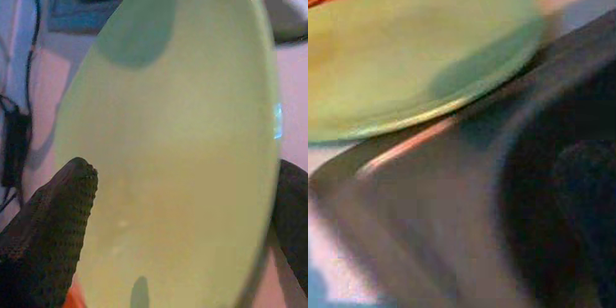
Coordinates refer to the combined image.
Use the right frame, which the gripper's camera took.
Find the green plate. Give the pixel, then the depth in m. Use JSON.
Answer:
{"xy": [379, 52], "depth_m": 0.338}

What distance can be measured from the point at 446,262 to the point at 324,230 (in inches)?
2.27

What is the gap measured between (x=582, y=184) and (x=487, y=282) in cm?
9.7

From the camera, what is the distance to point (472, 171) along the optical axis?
23.4cm

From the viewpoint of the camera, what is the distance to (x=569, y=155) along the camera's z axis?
0.101 m

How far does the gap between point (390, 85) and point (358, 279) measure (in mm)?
133

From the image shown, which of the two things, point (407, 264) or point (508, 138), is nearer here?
point (407, 264)

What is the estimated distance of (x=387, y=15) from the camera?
0.391m

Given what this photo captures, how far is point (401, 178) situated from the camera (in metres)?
0.233

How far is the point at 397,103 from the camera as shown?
0.269 meters

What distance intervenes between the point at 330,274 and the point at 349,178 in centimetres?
5.6

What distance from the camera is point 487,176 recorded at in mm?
233

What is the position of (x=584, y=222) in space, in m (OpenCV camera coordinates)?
(0.022, 0.012, 0.096)

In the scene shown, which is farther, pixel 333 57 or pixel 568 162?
pixel 333 57

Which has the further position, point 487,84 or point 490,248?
point 487,84

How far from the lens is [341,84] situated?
0.306 metres

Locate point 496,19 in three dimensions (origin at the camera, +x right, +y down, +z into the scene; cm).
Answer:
(2.3, -9.1, 33.5)

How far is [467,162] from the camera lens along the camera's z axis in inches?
9.38
